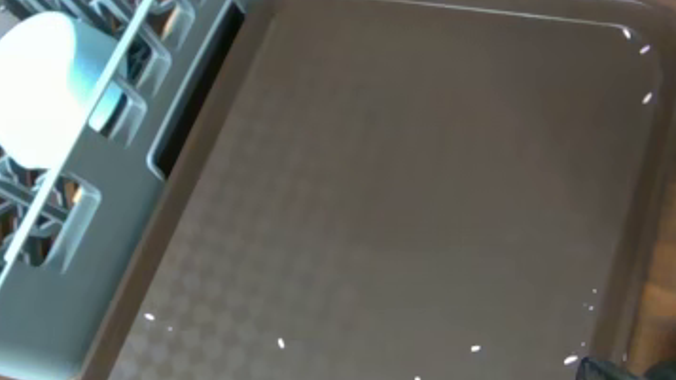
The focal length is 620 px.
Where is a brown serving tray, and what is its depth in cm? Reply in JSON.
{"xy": [387, 269], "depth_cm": 37.9}
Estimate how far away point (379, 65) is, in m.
0.437
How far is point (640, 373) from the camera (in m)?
0.311
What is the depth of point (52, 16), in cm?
43.5
